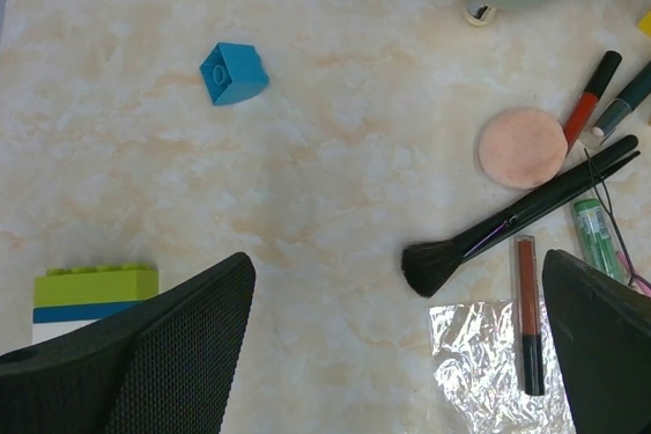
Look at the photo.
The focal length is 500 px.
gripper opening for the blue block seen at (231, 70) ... 42 mm
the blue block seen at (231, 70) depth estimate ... 333 mm
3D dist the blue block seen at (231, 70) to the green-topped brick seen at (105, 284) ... 158 mm
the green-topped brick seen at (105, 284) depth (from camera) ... 308 mm
